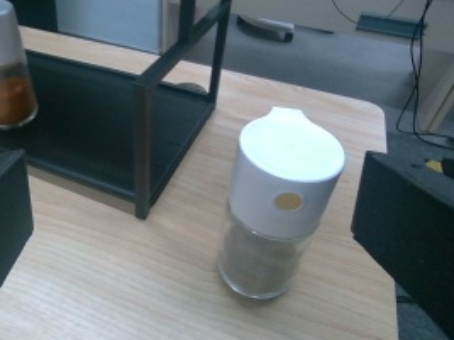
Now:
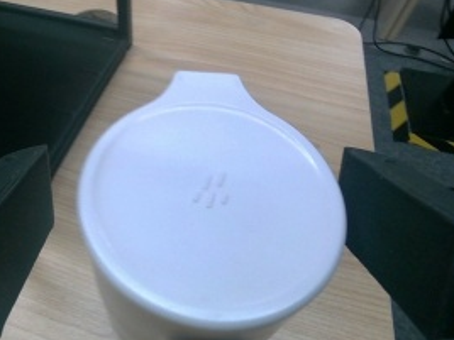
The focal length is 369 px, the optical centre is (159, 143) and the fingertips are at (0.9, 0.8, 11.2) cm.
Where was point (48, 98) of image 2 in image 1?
[161, 135]
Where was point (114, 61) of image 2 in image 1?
[205, 116]
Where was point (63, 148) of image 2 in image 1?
[174, 165]
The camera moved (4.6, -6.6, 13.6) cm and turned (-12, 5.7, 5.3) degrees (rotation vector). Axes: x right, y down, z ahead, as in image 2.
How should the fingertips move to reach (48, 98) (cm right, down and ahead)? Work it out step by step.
Same point in image 1: (161, 135)
Lens distortion: small
With the camera's turn undone = (161, 135) rotated by (12, -5.7, -5.3) degrees = (119, 58)
Parallax in x = 119 - 48 = 71 px
Pixels from centre = 119 - 159 = -40 px
Depth = (focal length · move right - pixels from centre · move ahead) / parallax = (369 · 4.6 - (-40) · 13.6) / 71 = (1697.4 - (-544)) / 71 = 2241.4 / 71 = 31.6 cm
Right of the camera = (x - centre x) · depth / focal length = (48 - 159) · 31.6 / 369 = -9.5 cm
Down from the camera = (y - centre y) · depth / focal length = (98 - 143) · 31.6 / 369 = -3.9 cm
From the fingertips = (right, down, depth) - fingertips = (-9.5, -3.9, 31.6) - (0.9, 0.8, 11.2) = (-10.4, -4.7, 20.4) cm
Between the fingers? no
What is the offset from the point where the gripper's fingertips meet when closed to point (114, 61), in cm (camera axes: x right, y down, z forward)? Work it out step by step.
Same point in image 1: (205, 116)
Lens distortion: small
With the camera's turn undone = (205, 116) rotated by (12, -5.7, -5.3) degrees = (163, 34)
Parallax in x = 163 - 114 = 49 px
Pixels from centre = 163 - 159 = 4 px
Depth = (focal length · move right - pixels from centre · move ahead) / parallax = (369 · 4.6 - 4 · 13.6) / 49 = (1697.4 - 54.4) / 49 = 1643 / 49 = 33.5 cm
Right of the camera = (x - centre x) · depth / focal length = (114 - 159) · 33.5 / 369 = -4.1 cm
Down from the camera = (y - centre y) · depth / focal length = (61 - 143) · 33.5 / 369 = -7.4 cm
From the fingertips = (right, down, depth) - fingertips = (-4.1, -7.4, 33.5) - (0.9, 0.8, 11.2) = (-5.0, -8.2, 22.3) cm
Between the fingers? no
